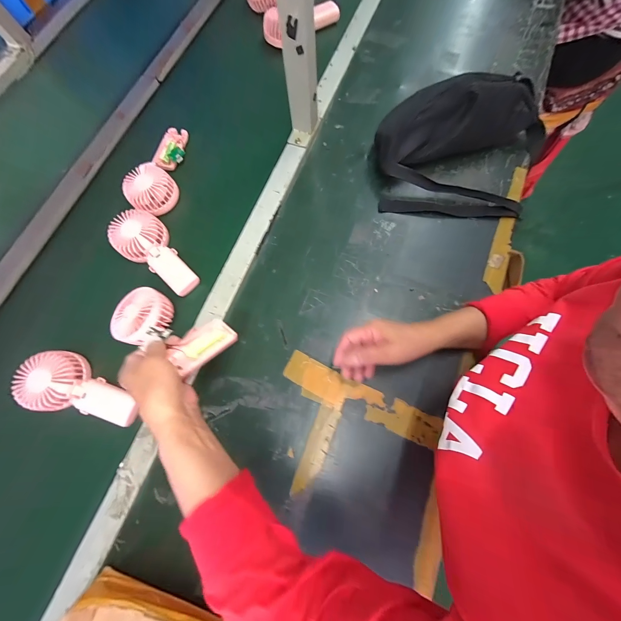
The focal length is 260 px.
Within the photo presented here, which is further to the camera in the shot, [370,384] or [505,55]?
[505,55]

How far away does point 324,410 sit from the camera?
0.39m

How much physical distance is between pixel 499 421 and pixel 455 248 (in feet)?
1.01

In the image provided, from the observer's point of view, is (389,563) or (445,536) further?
(389,563)

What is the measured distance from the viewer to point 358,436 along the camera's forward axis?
478 millimetres

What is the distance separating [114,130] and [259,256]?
450 millimetres

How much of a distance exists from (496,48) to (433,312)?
61.9cm

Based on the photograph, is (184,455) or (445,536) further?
(184,455)

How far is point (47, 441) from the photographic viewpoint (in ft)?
2.32

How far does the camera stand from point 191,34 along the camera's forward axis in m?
0.60

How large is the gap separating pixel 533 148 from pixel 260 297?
57.1 cm

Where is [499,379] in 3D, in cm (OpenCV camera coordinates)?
(18.3, 6.7, 25.5)

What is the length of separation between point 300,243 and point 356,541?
453mm

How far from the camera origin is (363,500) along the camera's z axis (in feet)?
1.31

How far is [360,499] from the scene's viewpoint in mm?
401

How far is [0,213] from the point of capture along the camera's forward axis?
0.71 m

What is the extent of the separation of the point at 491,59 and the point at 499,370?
696mm

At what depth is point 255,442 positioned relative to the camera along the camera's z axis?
382 mm

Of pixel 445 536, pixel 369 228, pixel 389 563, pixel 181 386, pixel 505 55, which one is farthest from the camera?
pixel 505 55

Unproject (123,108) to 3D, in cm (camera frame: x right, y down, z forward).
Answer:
(-41.5, -44.7, 58.4)

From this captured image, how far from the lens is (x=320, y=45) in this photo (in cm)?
65.9

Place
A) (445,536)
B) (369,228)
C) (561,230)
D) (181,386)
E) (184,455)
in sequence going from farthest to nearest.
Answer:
(561,230), (369,228), (181,386), (184,455), (445,536)

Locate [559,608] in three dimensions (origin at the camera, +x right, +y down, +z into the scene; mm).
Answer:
(120, 144, 128)
